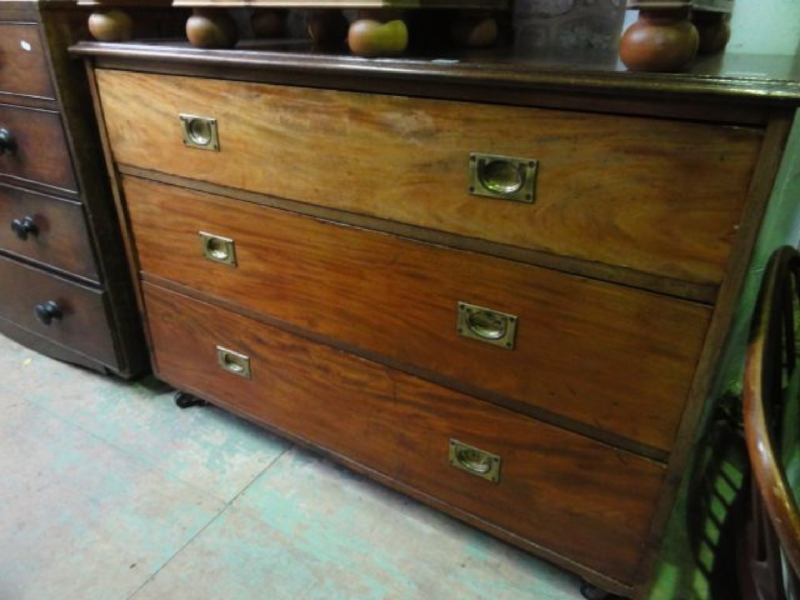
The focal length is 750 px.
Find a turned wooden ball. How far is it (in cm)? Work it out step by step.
Pixel: (659, 41)
Edges: (619, 53), (697, 31)
Size in the image = √((697 - 619)² + (53 - 31)²) = 81 px
Actual size ≈ 8.3 cm
Distance = focal length × actual size / size in the image = 750 × 8.3 / 81 = 76.9 cm
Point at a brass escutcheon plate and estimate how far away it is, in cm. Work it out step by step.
Pixel: (503, 177)
Edges: (470, 170), (535, 183)
Size in the image = √((535 - 470)² + (183 - 170)²) = 66 px
Actual size ≈ 8.0 cm
Distance = focal length × actual size / size in the image = 750 × 8.0 / 66 = 90.9 cm
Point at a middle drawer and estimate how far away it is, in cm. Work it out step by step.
Pixel: (419, 309)
Edges: (131, 221), (691, 381)
Size in the image = √((691 - 131)² + (381 - 221)²) = 582 px
Actual size ≈ 78.6 cm
Distance = focal length × actual size / size in the image = 750 × 78.6 / 582 = 101.3 cm
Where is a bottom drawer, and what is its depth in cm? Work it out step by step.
Pixel: (415, 431)
Edges: (147, 315), (647, 527)
Size in the image = √((647 - 147)² + (527 - 315)²) = 543 px
Actual size ≈ 82.0 cm
Distance = focal length × actual size / size in the image = 750 × 82.0 / 543 = 113.3 cm
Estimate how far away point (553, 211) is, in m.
0.880
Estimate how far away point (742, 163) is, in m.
0.767
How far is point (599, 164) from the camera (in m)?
0.835
